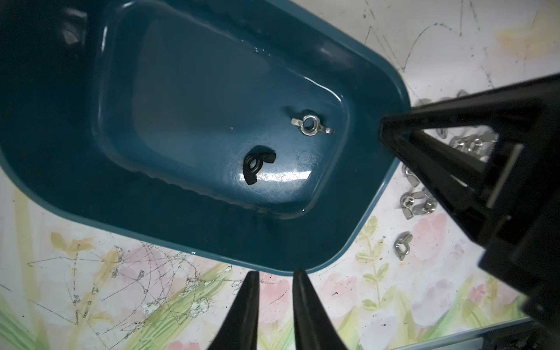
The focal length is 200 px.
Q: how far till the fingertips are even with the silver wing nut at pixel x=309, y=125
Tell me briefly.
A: Around 13.5 centimeters to go.
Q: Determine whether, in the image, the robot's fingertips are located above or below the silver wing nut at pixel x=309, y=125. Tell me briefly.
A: The robot's fingertips appear below the silver wing nut at pixel x=309, y=125 in the image.
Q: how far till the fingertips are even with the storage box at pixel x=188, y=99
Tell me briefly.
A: Around 12.5 centimeters to go.
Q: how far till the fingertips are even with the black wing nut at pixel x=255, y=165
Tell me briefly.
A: Around 11.7 centimeters to go.
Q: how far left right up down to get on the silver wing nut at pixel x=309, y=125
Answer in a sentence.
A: That's 3.3 centimeters to the right and 3.7 centimeters up.
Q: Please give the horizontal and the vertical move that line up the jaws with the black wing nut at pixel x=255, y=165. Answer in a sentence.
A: The move is 2.1 centimeters to the left and 0.3 centimeters up.
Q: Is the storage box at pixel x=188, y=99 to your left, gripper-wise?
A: yep
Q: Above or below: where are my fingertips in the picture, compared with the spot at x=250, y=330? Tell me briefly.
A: The fingertips appear above the spot at x=250, y=330 in the picture.
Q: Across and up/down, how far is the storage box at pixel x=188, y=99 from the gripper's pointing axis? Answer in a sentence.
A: Aligning the claw with the storage box at pixel x=188, y=99 in the gripper's frame takes 8.1 centimeters to the left and 6.2 centimeters up.
